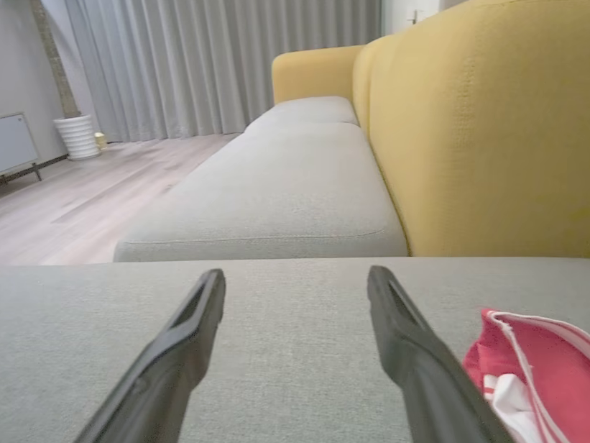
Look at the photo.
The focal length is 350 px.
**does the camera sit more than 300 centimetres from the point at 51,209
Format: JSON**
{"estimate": false}

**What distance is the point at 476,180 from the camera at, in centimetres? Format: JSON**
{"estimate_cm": 49.8}

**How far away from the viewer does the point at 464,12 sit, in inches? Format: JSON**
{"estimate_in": 19.6}

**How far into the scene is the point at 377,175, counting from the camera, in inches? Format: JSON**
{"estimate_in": 35.3}

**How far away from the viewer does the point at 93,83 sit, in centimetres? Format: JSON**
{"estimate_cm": 383.1}

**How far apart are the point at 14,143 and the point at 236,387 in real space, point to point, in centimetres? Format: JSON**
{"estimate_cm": 296.4}

